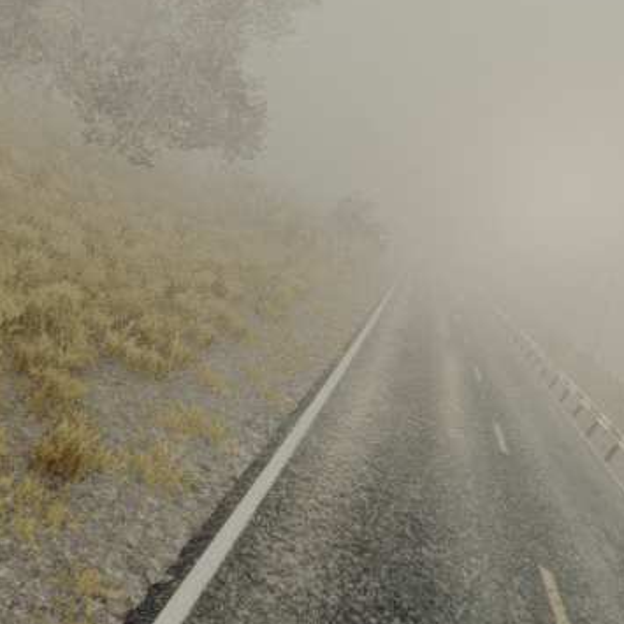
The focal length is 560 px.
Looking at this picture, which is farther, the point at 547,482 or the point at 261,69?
the point at 261,69

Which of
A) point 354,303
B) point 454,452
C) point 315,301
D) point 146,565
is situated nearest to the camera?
point 146,565

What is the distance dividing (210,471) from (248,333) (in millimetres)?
5197

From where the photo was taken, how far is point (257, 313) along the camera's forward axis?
12990 millimetres

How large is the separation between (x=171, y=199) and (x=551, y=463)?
14.4m

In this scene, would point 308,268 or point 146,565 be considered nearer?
point 146,565

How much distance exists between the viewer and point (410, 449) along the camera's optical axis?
939cm

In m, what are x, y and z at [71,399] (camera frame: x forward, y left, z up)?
(5.85, 2.58, -0.93)

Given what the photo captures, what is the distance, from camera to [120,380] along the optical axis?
7066 millimetres

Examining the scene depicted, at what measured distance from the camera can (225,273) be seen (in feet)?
42.4

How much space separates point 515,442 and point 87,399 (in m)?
9.87

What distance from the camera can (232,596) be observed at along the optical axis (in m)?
4.58

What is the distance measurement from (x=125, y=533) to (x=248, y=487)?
1.63 m

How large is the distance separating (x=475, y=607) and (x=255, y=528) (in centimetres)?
249

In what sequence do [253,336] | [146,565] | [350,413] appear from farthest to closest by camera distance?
[253,336] → [350,413] → [146,565]

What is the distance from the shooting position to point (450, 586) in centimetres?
626

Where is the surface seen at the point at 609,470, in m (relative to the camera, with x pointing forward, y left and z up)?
(15.69, -7.71, -4.11)

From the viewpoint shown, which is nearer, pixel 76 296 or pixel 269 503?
pixel 269 503

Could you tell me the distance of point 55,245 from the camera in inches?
374

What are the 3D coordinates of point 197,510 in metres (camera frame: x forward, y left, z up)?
(5.54, 1.14, -1.94)

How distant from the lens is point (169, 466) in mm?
5894

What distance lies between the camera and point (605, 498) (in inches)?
501

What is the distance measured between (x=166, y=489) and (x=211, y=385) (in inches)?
113
